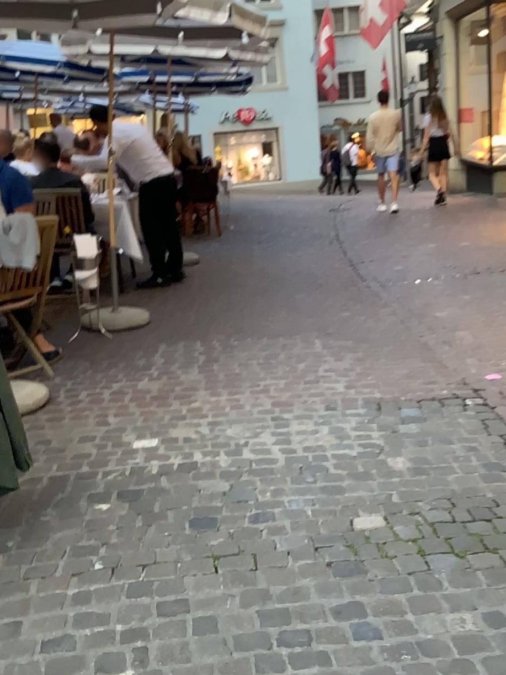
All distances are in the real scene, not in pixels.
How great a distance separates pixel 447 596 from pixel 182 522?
0.93 meters

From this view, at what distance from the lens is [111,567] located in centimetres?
267

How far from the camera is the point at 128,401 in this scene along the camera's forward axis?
4280 millimetres

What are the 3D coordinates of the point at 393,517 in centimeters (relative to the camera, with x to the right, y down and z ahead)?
(46, 59, 292)

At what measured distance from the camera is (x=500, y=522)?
9.38ft

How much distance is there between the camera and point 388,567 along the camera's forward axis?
2600mm

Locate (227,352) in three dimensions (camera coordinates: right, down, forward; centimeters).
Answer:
(-14, 8, 501)

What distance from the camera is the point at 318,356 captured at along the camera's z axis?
4.84 m

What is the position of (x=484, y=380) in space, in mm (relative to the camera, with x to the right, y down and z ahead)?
(1125, 213, 4273)

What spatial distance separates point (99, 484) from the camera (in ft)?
10.9

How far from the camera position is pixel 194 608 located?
242 cm

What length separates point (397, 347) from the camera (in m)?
4.89

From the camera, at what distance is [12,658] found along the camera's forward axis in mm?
2255
